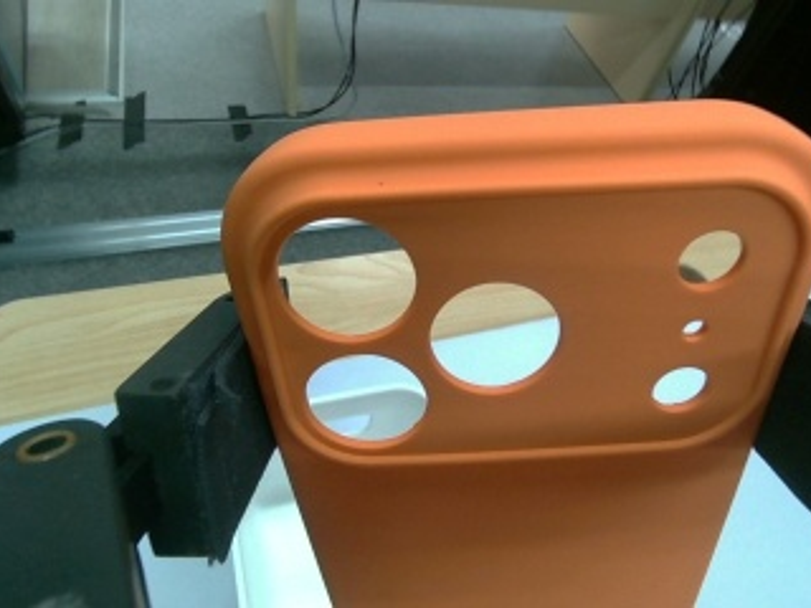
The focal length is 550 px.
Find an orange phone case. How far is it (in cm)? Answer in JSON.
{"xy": [548, 497], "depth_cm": 9.0}
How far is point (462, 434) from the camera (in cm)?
8.4
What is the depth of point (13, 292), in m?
1.12
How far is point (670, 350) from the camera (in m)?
0.08
